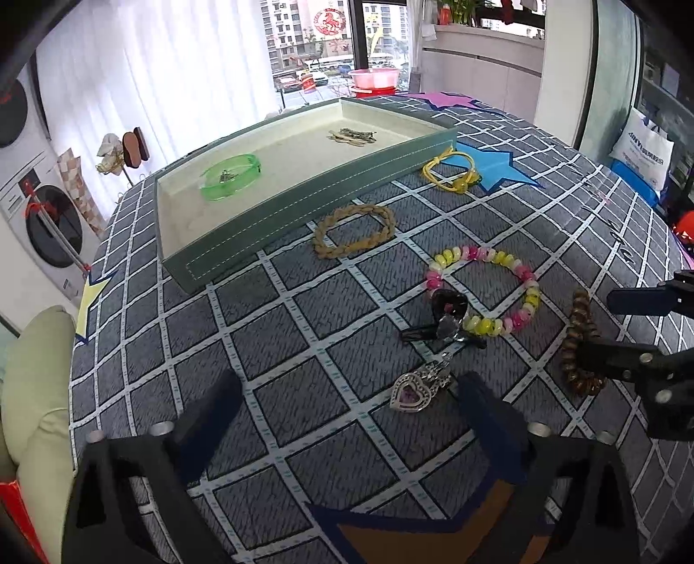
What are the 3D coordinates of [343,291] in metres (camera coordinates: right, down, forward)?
(-0.003, -0.003, 0.153)

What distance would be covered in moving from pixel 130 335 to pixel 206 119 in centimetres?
177.3

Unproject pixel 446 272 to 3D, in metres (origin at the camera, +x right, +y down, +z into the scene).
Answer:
(0.059, -0.015, 0.154)

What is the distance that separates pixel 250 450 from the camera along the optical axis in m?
0.10

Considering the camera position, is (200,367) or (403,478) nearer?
(403,478)

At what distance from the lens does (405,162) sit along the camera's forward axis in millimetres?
210

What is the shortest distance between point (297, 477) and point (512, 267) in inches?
6.56

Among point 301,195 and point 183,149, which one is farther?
point 183,149

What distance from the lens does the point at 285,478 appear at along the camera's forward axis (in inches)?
3.77

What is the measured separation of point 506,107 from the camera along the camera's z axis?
3.708 ft

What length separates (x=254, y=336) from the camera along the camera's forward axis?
5.54 inches

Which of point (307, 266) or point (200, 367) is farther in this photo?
point (307, 266)

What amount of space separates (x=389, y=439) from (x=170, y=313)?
6.28 inches

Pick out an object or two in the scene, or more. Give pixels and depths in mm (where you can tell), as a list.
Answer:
- green bangle (230, 176)
- pink-and-yellow bead bracelet (477, 254)
- silver heart pendant (412, 391): 114 mm
- yellow hair tie (451, 174)
- braided bracelet (347, 213)
- black clip (447, 317): 117 mm

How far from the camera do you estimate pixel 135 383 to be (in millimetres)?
126

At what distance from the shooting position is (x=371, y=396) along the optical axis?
116mm

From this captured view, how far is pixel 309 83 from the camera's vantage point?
1.51 m
